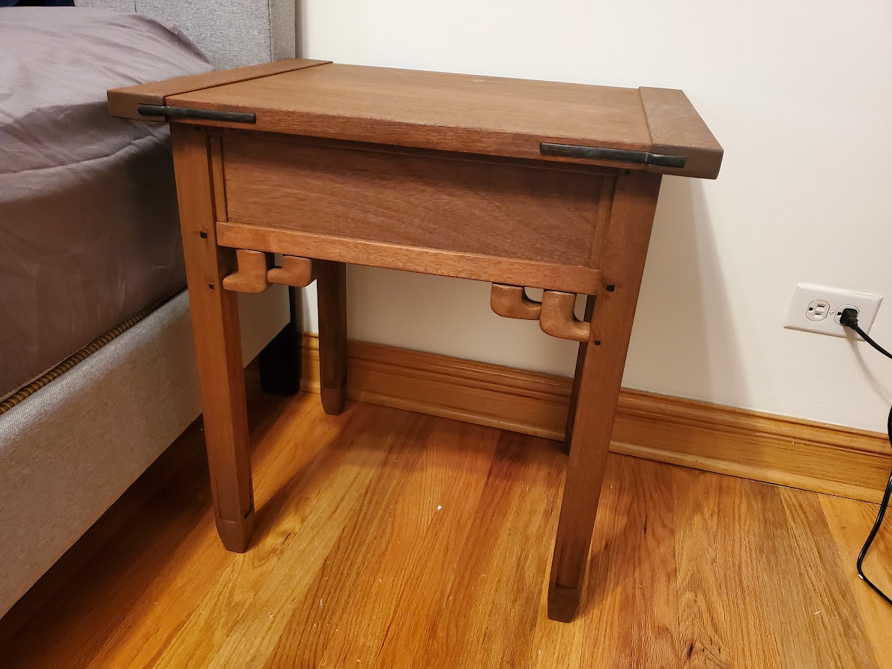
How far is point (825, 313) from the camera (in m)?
0.951
